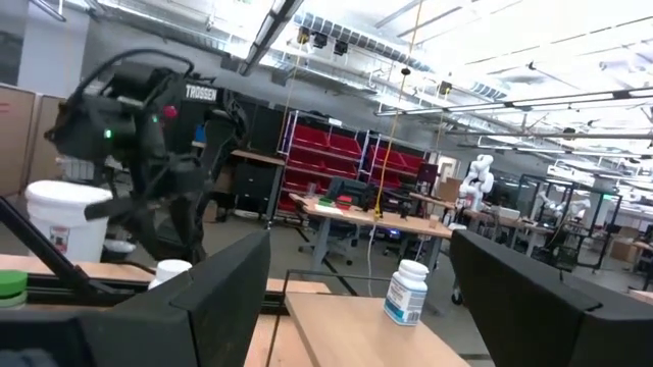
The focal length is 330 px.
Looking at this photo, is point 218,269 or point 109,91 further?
point 109,91

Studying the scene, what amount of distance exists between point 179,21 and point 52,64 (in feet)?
5.543

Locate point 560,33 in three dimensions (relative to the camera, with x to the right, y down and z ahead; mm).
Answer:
(2465, -1612, 3461)

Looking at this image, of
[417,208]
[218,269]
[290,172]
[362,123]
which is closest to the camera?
[218,269]

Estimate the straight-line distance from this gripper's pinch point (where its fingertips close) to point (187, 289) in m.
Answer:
0.058

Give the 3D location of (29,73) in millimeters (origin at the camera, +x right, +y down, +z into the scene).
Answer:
(-3714, -1386, 4073)

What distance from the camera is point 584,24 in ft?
10.684

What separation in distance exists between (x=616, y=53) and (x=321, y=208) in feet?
12.025

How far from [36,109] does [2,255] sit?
3.305 m

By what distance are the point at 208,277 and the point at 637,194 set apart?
5887 mm

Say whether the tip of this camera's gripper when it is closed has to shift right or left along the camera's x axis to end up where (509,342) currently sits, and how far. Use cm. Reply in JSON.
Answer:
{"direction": "right", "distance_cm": 3.2}

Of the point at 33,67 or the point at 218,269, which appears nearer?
the point at 218,269

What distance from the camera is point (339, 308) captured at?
46.8 cm

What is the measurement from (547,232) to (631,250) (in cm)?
93.3

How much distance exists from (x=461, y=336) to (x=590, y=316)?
3028 millimetres

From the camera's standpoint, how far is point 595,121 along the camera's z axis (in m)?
4.480

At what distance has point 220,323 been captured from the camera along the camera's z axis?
70mm

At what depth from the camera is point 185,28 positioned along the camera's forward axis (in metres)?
4.241

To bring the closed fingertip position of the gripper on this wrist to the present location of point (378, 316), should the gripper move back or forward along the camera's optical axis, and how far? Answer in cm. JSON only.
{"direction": "forward", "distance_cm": 35.9}

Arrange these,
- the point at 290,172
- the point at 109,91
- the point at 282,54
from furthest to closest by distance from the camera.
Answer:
the point at 282,54 → the point at 290,172 → the point at 109,91

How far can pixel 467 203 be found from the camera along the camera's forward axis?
3338 millimetres

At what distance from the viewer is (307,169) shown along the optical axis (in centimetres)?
438.2

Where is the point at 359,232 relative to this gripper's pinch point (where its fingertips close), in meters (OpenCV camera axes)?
(0.362, 0.538, 3.756)

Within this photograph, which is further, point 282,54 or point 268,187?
point 282,54

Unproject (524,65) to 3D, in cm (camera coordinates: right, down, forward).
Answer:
(254.2, -154.2, 422.2)

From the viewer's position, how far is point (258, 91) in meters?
4.752

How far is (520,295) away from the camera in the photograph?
0.072 metres
